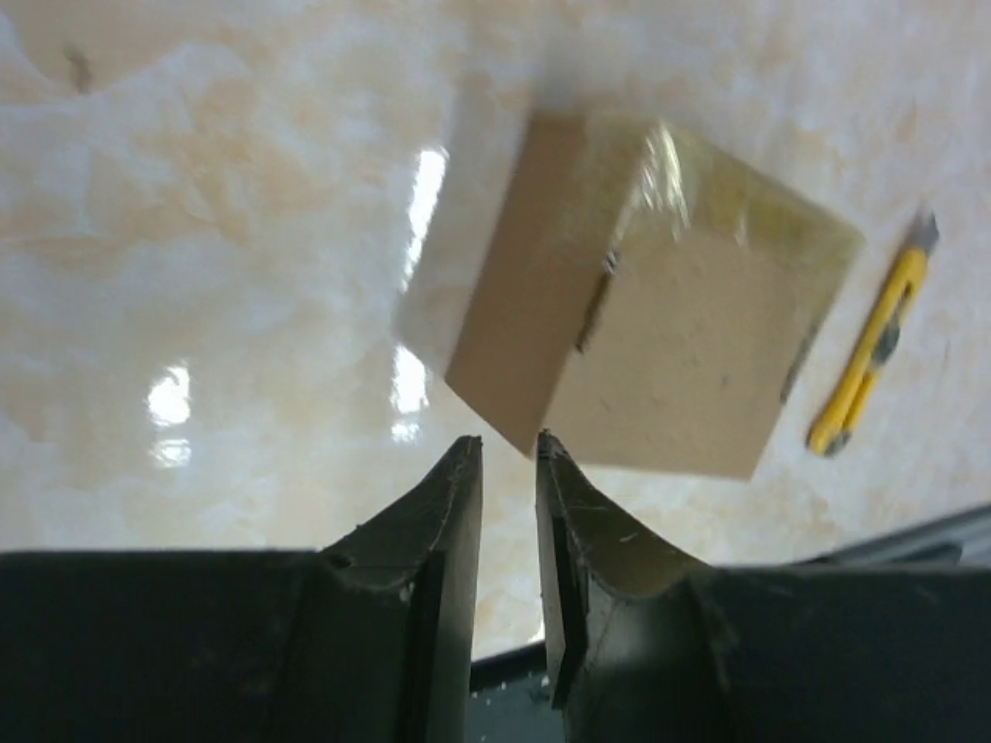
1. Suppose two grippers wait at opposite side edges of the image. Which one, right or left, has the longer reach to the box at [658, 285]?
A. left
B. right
A. left
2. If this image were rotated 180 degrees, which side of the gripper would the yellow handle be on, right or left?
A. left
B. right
A. left
